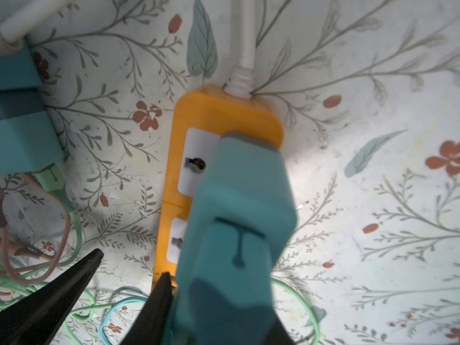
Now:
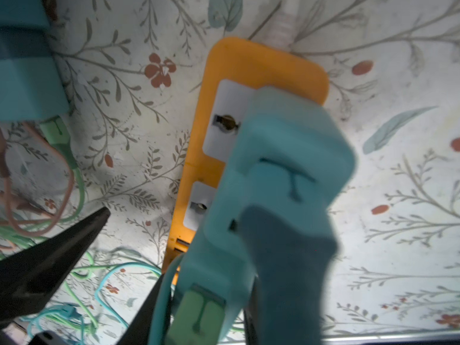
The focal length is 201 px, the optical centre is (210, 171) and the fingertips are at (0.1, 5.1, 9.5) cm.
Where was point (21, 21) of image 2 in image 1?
[15, 84]
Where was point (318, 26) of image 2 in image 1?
[287, 69]
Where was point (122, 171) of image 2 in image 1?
[118, 210]
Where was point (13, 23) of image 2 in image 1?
[7, 87]
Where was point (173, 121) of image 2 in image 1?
[163, 160]
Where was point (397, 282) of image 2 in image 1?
[400, 298]
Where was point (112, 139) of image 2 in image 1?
[106, 180]
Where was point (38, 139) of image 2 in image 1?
[35, 185]
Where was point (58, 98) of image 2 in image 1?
[52, 147]
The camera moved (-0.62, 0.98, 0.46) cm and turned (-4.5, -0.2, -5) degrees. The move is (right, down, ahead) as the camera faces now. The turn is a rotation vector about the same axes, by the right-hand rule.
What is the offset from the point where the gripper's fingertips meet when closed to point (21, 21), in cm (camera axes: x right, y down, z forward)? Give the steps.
Same point in image 1: (15, 84)
Lens distortion: small, but non-square pixels can throw off triangulation
Depth by eye ≈ 10.3 cm
Right of the camera ≈ -9.7 cm
Down from the camera ≈ -7.2 cm
From the fingertips = (right, down, depth) − fingertips = (-9.7, -7.2, 10.3) − (0.1, 5.1, 9.5) = (-9.8, -12.3, 0.8) cm
If I closed now, would that point be between the fingertips? no
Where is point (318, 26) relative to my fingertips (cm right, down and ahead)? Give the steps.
Same point in image 1: (287, 69)
Lens distortion: small, but non-square pixels can throw off triangulation
Depth by eye ≈ 9.1 cm
Right of the camera ≈ 4.9 cm
Down from the camera ≈ -6.1 cm
From the fingertips = (right, down, depth) − fingertips = (4.9, -6.1, 9.1) − (0.1, 5.1, 9.5) = (4.8, -11.2, -0.4) cm
If I closed now, would that point be between the fingertips? no
